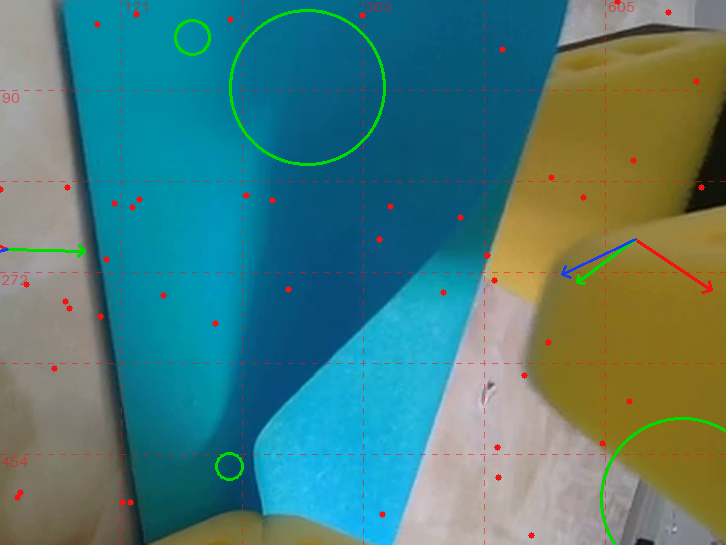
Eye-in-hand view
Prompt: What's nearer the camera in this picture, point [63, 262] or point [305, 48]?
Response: point [63, 262]

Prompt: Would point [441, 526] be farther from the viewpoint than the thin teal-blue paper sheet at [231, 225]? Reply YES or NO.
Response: YES

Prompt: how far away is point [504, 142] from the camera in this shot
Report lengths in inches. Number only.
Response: 4.0

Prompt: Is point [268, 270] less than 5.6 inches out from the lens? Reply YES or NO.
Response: YES

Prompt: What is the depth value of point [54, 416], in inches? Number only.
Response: 2.9

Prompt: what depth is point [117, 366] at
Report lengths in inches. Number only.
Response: 3.2

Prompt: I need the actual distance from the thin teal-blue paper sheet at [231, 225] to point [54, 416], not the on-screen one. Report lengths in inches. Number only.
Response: 1.1

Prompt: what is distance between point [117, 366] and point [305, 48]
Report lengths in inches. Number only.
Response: 1.7

